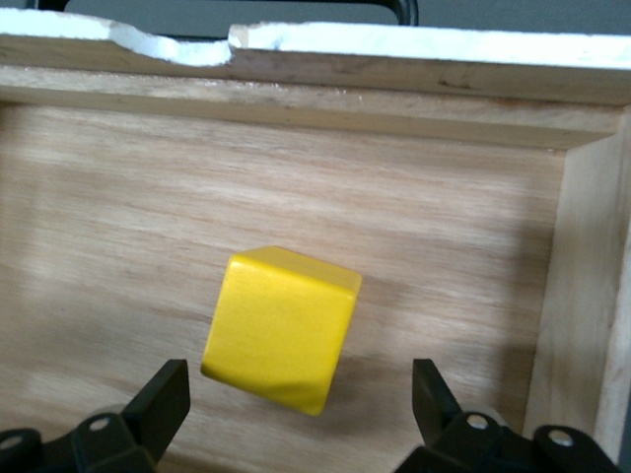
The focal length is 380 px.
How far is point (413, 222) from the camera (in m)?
0.184
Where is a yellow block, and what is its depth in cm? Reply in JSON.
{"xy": [286, 304], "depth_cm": 13.7}
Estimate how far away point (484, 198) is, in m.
0.178
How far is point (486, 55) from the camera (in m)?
0.107
